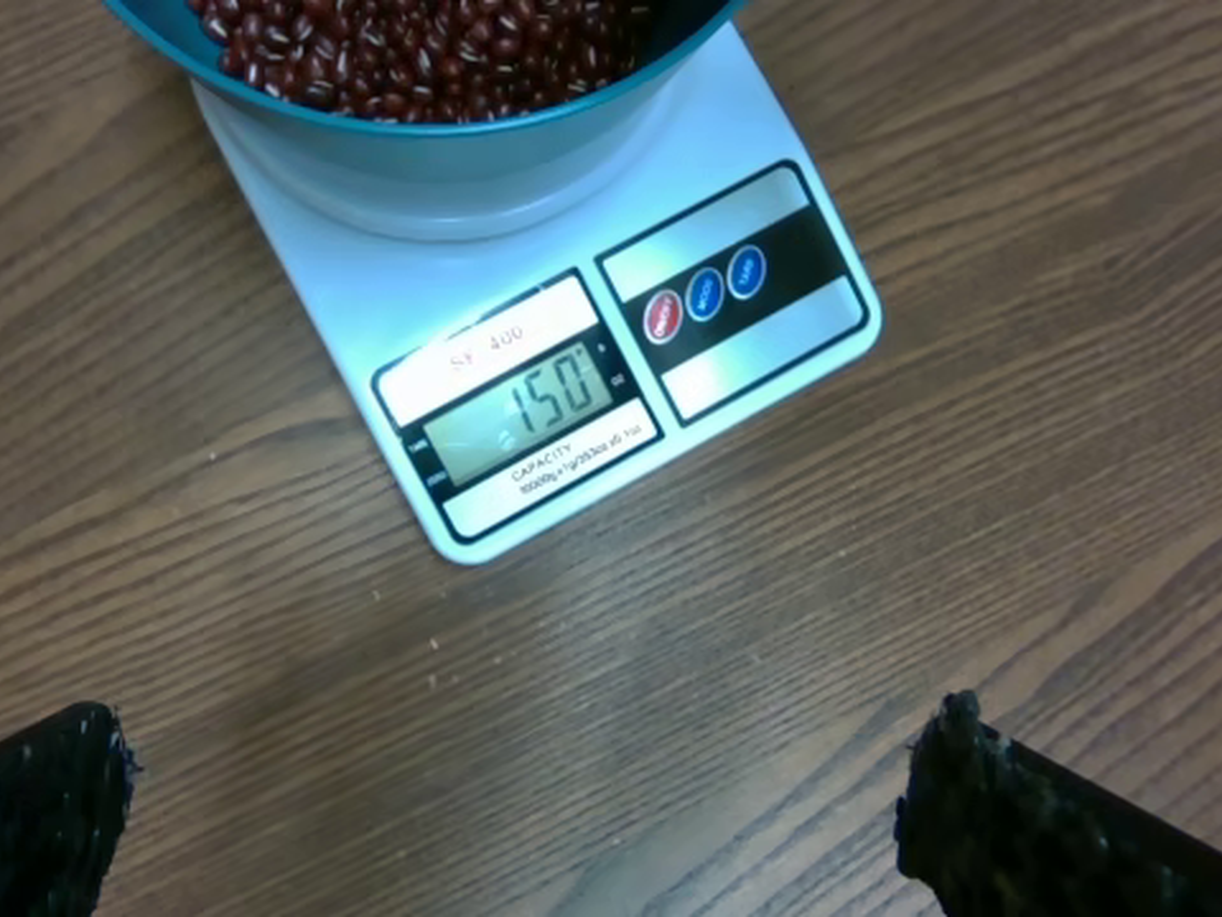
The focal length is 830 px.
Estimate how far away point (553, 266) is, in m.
0.24
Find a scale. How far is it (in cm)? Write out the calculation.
Position in the image: (561, 329)
Opposite edges: (321, 334), (771, 95)
Size in pixels = √((771 - 321)² + (334 - 95)²) = 510 px
Physical size ≈ 14.9 cm
Depth = focal length · physical size / size in pixels = 830 · 14.9 / 510 = 24.2 cm
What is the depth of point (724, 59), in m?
0.24
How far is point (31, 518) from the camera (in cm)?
24.4
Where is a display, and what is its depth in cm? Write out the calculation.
Position in the image: (548, 396)
Opposite edges: (439, 454), (597, 372)
Size in pixels = √((597 - 439)² + (454 - 372)²) = 178 px
Physical size ≈ 5.1 cm
Depth = focal length · physical size / size in pixels = 830 · 5.1 / 178 = 23.8 cm
